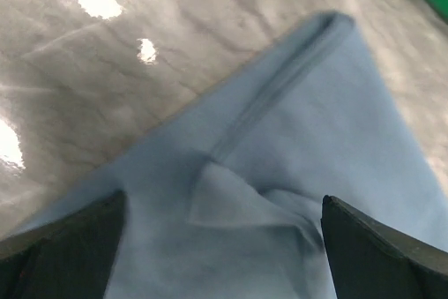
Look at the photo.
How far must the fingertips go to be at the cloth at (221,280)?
6 cm.
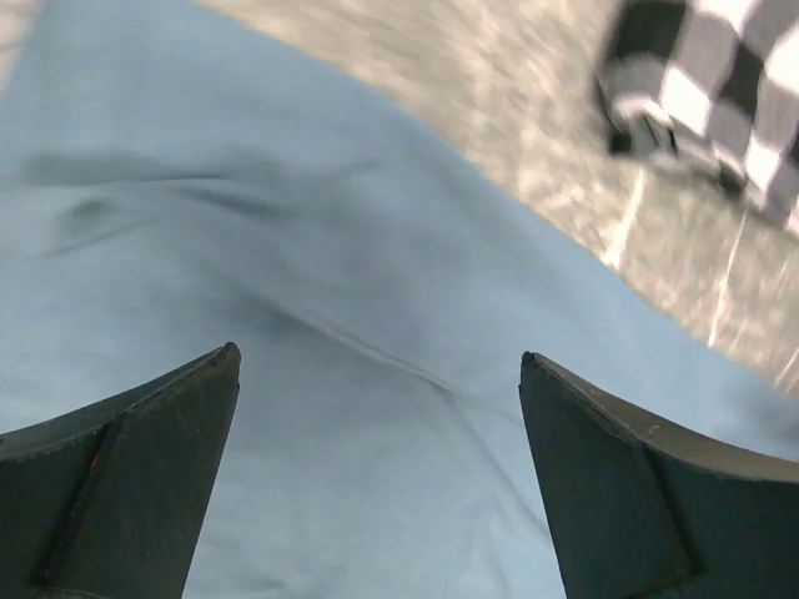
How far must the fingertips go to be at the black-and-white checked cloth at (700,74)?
24 cm.
